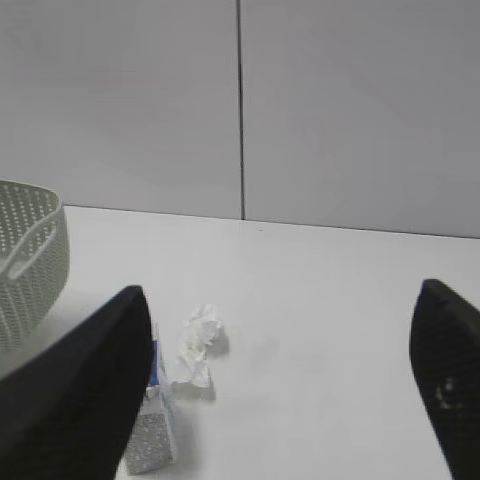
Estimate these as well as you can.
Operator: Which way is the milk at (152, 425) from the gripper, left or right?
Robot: That's left.
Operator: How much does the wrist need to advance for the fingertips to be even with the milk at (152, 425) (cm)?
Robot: 16.5 centimeters more.
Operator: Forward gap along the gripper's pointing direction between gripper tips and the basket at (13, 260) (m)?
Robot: Close to 0.218 meters.
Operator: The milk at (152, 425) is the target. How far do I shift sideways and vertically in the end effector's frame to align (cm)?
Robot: To line the gripper up with the milk at (152, 425) in its own frame, it should move 9.2 centimeters to the left and 20.7 centimeters down.
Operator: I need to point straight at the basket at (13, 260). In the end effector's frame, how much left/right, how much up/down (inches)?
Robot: Go 7.5 inches to the left and 3.9 inches down.
